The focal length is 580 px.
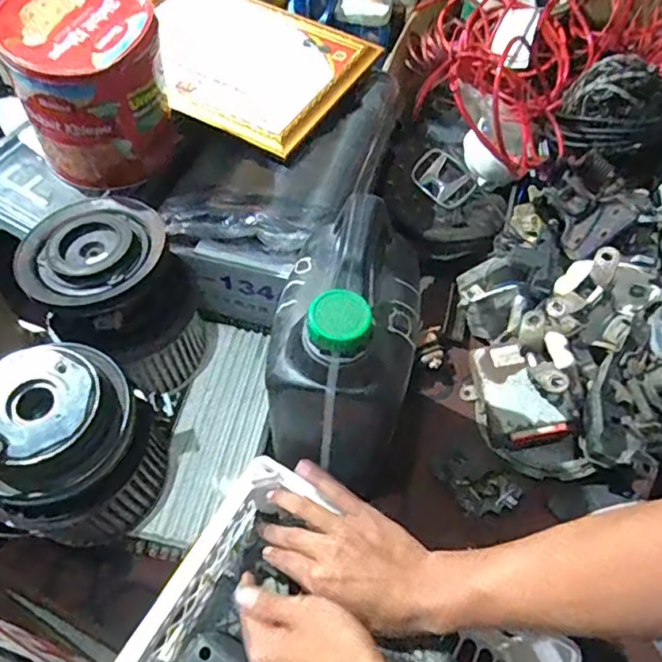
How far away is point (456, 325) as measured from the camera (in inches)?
30.40

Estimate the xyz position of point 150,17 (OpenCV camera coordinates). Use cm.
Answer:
(-17.5, -30.4, 54.7)

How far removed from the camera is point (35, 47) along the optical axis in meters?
0.514

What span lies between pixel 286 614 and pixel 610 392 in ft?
1.293

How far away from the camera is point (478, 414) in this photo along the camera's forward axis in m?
0.723

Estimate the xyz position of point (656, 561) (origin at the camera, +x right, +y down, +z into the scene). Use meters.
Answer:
(0.194, 0.137, 0.351)

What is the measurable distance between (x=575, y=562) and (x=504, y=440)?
295 millimetres

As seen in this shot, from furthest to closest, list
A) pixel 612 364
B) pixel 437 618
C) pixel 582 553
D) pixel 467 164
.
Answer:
1. pixel 467 164
2. pixel 612 364
3. pixel 437 618
4. pixel 582 553

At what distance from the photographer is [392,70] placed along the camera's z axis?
876 mm

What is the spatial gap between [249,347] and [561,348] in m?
0.363

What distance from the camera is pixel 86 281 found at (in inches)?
21.01

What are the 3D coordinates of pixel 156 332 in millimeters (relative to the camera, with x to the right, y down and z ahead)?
(-180, 1, 597)

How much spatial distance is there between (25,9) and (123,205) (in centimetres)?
19.9

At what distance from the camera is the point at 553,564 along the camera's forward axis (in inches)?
15.53

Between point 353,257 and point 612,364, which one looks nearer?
point 353,257

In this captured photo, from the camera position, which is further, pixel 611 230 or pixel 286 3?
pixel 286 3

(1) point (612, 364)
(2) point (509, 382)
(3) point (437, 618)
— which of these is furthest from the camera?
(2) point (509, 382)

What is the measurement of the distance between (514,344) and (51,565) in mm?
569

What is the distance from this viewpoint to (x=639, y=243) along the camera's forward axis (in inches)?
28.85

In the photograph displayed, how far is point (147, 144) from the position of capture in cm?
60.9

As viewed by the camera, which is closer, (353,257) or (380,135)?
(353,257)

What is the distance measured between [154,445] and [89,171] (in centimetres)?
30.2

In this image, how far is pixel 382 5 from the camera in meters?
0.893
